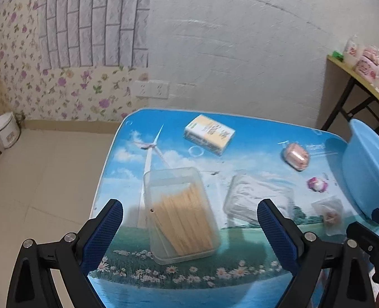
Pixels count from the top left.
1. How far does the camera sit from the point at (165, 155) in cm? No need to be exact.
23 cm.
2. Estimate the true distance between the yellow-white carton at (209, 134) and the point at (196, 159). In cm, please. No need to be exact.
4 cm.
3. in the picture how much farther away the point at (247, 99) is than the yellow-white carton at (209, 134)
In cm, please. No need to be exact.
60 cm.
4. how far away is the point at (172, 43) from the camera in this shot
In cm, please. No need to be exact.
63 cm.
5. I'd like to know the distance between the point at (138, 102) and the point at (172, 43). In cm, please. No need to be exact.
37 cm.
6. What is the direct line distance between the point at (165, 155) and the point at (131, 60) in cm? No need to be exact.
67 cm.
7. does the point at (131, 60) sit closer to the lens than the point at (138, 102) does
Yes.
